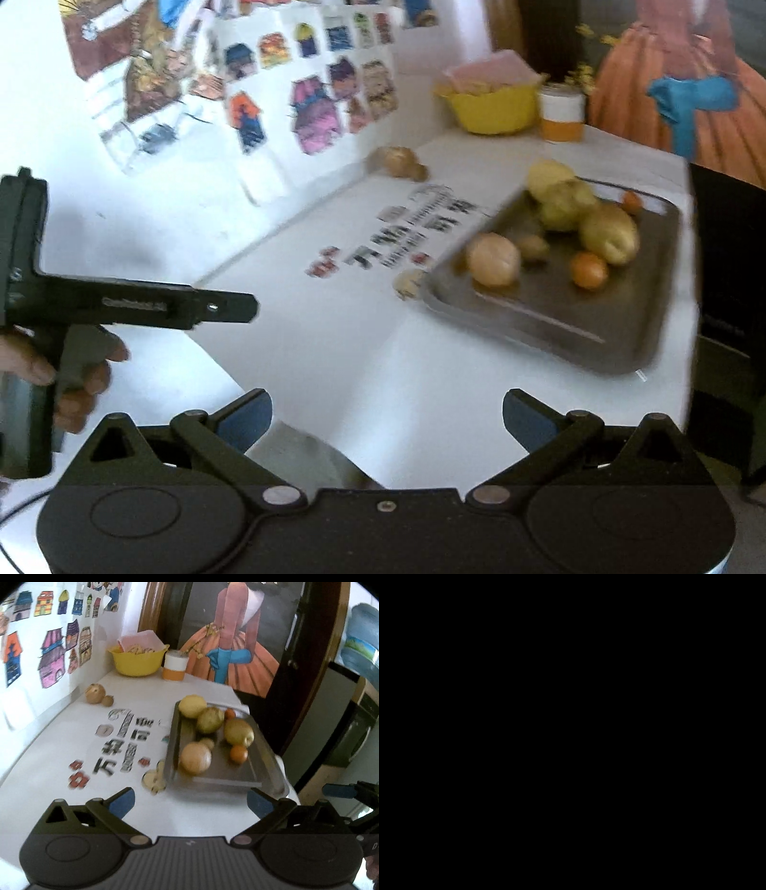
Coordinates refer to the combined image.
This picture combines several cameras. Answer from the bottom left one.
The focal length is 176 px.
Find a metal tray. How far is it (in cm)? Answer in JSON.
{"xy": [222, 778], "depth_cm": 27.5}
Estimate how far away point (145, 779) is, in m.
0.240
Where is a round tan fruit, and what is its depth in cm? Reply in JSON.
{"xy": [195, 758], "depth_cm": 25.7}
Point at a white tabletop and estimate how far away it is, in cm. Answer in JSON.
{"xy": [70, 748], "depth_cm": 24.6}
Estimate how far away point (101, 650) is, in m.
0.449
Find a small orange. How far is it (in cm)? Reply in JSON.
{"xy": [238, 754], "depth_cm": 30.1}
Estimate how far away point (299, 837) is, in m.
0.051
